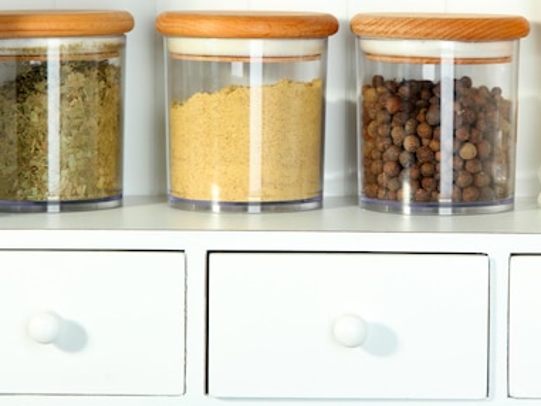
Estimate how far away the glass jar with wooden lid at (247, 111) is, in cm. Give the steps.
Opposite edges: (243, 11), (243, 211)
Real size ≈ 11.1 cm
Size in pixels = 211 - 11 = 200 px
Focal length ≈ 2320 px
Distance from the camera = focal length · real size / size in pixels = 2320 · 11.1 / 200 = 128.8 cm
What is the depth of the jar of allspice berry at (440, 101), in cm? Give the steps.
Opposite edges: (439, 13), (439, 214)
Real size ≈ 11.1 cm
Size in pixels = 214 - 13 = 201 px
Distance from the camera = focal length · real size / size in pixels = 2320 · 11.1 / 201 = 128.1 cm
